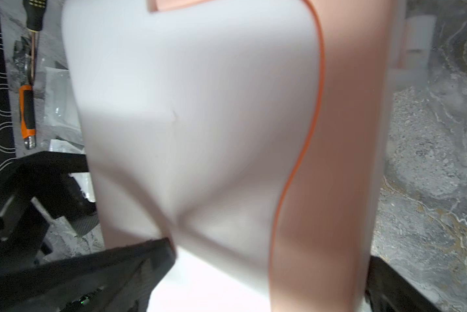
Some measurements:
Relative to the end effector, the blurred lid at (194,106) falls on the left.
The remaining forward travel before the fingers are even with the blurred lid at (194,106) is 1.2 cm.
